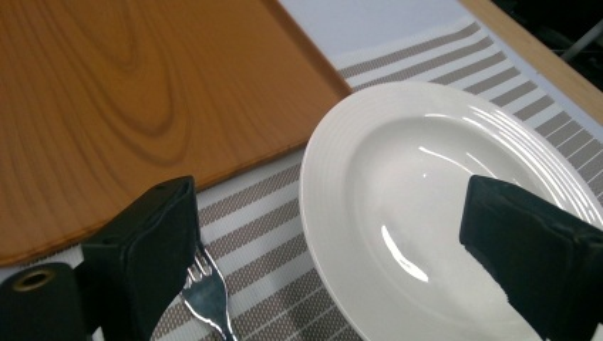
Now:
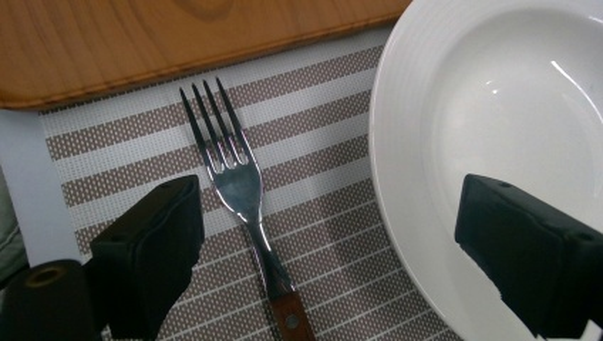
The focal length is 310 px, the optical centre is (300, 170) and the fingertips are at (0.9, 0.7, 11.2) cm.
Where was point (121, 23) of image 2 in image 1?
[98, 181]
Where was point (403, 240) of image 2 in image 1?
[351, 305]
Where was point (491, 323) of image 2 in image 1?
out of view
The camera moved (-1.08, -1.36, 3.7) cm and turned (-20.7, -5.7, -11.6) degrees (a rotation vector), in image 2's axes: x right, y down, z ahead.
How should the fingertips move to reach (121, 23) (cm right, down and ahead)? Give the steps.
Match in image 1: (98, 181)
Lens distortion: small
Without the rotation = (98, 181) rotated by (20.7, 5.7, 11.6) degrees = (139, 29)
Shift in x = 139 - 121 = 18 px
Pixels from centre = 139 - 300 = -161 px
Depth = (focal length × move right - pixels from centre × move ahead) / shift = (310 × (-1.08) - (-161) × 3.7) / 18 = (-334.8 - (-595.7)) / 18 = 260.9 / 18 = 14.5 cm
Right of the camera ≈ -8.5 cm
Down from the camera ≈ -7.0 cm
From the fingertips = (right, down, depth) - fingertips = (-8.5, -7.0, 14.5) - (0.9, 0.7, 11.2) = (-9.4, -7.7, 3.3) cm
If I closed now, would that point be between the fingertips? no
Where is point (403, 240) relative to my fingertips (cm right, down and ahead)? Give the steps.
Match in image 1: (351, 305)
Lens distortion: small
Without the rotation = (351, 305) rotated by (20.7, 5.7, 11.6) degrees = (362, 197)
Shift in y = 197 - 240 = -43 px
Pixels from centre = 197 - 170 = 27 px
Depth = (focal length × move down - pixels from centre × move ahead) / shift = (310 × (-1.36) - 27 × 3.7) / (-43) = (-421.6 - 99.9) / (-43) = -521.5 / (-43) = 12.1 cm
Right of the camera = (x - centre x) × depth / focal length = (403 - 300) × 12.1 / 310 = 4.0 cm
Down from the camera = (y - centre y) × depth / focal length = (240 - 170) × 12.1 / 310 = 2.7 cm
From the fingertips = (right, down, depth) - fingertips = (4.0, 2.7, 12.1) - (0.9, 0.7, 11.2) = (3.1, 2.0, 0.9) cm
If I closed now, would that point be between the fingertips? no
